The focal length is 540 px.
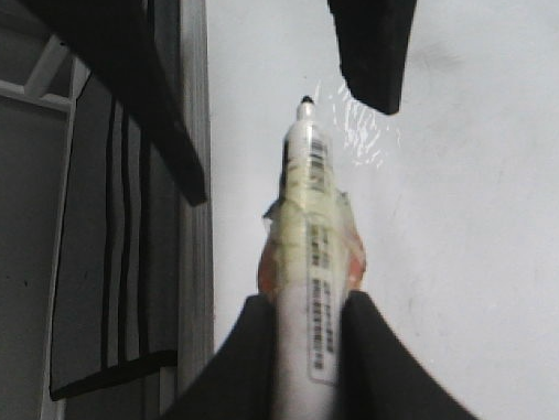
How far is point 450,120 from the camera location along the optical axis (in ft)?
1.027

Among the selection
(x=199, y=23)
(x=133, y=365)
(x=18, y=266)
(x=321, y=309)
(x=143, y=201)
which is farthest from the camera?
(x=18, y=266)

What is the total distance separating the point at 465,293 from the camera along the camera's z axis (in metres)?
0.278

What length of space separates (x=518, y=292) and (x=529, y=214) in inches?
1.68

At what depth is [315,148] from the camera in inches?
5.76

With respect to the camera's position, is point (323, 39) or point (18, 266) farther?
point (18, 266)

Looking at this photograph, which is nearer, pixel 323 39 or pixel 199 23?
pixel 323 39

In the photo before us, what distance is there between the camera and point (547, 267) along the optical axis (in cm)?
27.1

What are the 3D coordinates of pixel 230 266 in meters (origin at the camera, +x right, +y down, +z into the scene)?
(-0.029, 0.033, 0.324)

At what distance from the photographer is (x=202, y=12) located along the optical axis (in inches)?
15.72

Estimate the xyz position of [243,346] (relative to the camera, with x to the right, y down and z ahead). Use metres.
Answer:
(-0.006, 0.023, 0.092)

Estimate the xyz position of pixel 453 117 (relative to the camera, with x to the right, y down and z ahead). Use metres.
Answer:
(0.103, -0.055, 0.313)

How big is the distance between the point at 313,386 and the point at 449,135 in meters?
0.248

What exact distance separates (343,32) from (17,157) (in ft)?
3.696

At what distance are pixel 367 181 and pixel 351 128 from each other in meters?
0.038

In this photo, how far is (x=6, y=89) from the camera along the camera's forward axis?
1.122 m

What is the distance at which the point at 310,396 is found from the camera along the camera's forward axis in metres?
0.090

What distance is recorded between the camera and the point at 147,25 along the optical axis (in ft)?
0.342

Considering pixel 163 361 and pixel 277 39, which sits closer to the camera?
pixel 277 39

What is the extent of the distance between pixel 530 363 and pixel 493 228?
0.227ft

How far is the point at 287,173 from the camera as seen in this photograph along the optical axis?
14.1cm

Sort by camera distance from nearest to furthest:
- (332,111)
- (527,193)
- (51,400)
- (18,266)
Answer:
(527,193), (332,111), (51,400), (18,266)

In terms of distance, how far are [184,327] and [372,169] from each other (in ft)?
0.467
